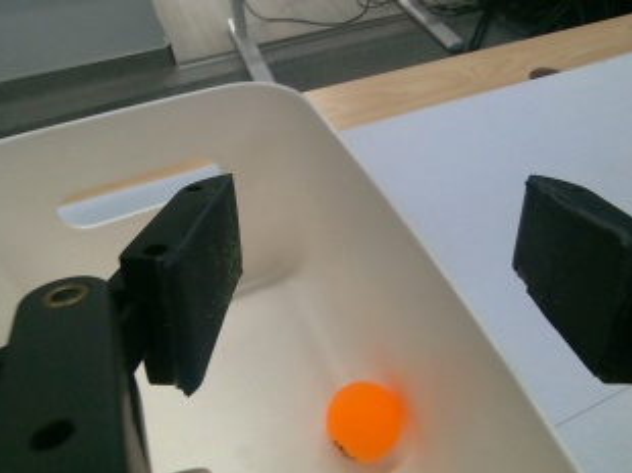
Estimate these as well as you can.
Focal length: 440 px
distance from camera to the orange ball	24.1 cm
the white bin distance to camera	21.0 cm
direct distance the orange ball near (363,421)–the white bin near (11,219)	20.4 cm
